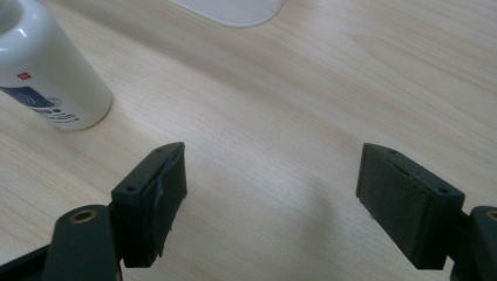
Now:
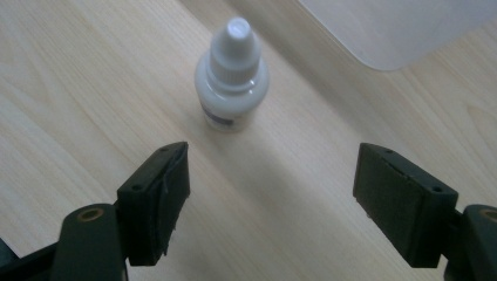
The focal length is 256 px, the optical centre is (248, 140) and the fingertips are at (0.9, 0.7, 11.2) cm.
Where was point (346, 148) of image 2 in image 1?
[230, 109]
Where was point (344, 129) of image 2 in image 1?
[223, 91]
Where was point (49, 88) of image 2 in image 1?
out of view
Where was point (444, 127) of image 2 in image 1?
[336, 60]
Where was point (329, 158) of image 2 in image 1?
[213, 125]
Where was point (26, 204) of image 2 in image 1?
out of view
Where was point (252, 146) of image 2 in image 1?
[115, 137]
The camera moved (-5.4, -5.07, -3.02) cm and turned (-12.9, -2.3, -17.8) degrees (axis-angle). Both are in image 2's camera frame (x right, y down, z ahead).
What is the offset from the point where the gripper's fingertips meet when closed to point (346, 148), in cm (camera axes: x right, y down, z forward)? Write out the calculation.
Same point in image 1: (230, 109)
Lens distortion: small
With the camera's turn undone = (230, 109) rotated by (12.9, 2.3, 17.8) degrees = (260, 46)
Disparity in y = 46 - 148 = -102 px
Pixels from centre = 46 - 140 = -94 px
Depth = (focal length * move down - pixels from centre * move ahead) / disparity = (256 * (-5.07) - (-94) * (-3.02)) / (-102) = (-1297.92 - 283.88) / (-102) = -1581.8 / (-102) = 15.5 cm
Right of the camera = (x - centre x) * depth / focal length = (346 - 248) * 15.5 / 256 = 5.9 cm
Down from the camera = (y - centre y) * depth / focal length = (148 - 140) * 15.5 / 256 = 0.5 cm
Offset = (right, down, depth) - fingertips = (5.9, 0.5, 15.5) - (0.9, 0.7, 11.2) = (5.0, -0.2, 4.3) cm
If I closed now, would that point be between the fingertips? no
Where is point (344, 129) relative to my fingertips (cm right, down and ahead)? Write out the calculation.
Same point in image 1: (223, 91)
Lens distortion: small
With the camera's turn undone = (223, 91) rotated by (12.9, 2.3, 17.8) degrees = (258, 24)
Disparity in y = 24 - 129 = -105 px
Pixels from centre = 24 - 140 = -116 px
Depth = (focal length * move down - pixels from centre * move ahead) / disparity = (256 * (-5.07) - (-116) * (-3.02)) / (-105) = (-1297.92 - 350.32) / (-105) = -1648.24 / (-105) = 15.7 cm
Right of the camera = (x - centre x) * depth / focal length = (344 - 248) * 15.7 / 256 = 5.9 cm
Down from the camera = (y - centre y) * depth / focal length = (129 - 140) * 15.7 / 256 = -0.7 cm
Offset = (right, down, depth) - fingertips = (5.9, -0.7, 15.7) - (0.9, 0.7, 11.2) = (5.0, -1.4, 4.5) cm
If I closed now, would that point be between the fingertips? no
